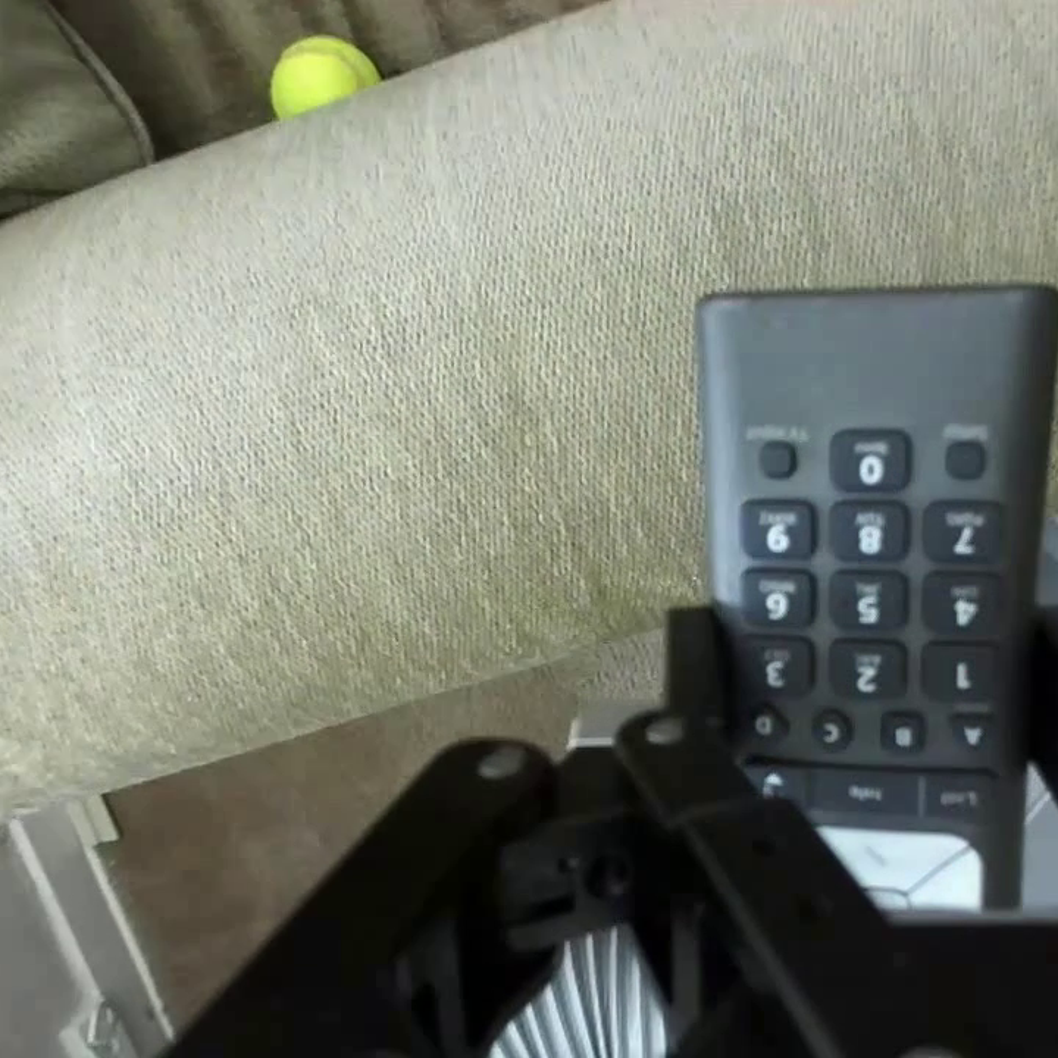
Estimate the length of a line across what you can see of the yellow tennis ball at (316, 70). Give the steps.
Physical size ≈ 5.3 cm
Opposite edges: (270, 88), (363, 54)
Size in the image = √((363 - 270)² + (88 - 54)²) = 99 px
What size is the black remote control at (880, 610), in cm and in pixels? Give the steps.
Physical size ≈ 7.8 cm
Opposite edges: (880, 291), (880, 829)
Size in the image = 829 - 291 = 538 px
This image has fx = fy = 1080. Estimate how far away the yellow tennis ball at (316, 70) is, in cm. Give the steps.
Distance from the camera = focal length · physical size / size in the image = 1080 · 5.3 / 99 = 57.8 cm
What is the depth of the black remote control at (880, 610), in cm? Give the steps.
Distance from the camera = focal length · physical size / size in the image = 1080 · 7.8 / 538 = 15.7 cm
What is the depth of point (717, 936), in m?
0.09
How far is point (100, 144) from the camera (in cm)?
54.2
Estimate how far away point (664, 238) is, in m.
0.40
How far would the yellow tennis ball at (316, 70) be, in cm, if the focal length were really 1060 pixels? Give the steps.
Distance from the camera = focal length · physical size / size in the image = 1060 · 5.3 / 99 = 56.7 cm
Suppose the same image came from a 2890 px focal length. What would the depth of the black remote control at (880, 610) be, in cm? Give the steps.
Distance from the camera = focal length · physical size / size in the image = 2890 · 7.8 / 538 = 41.9 cm
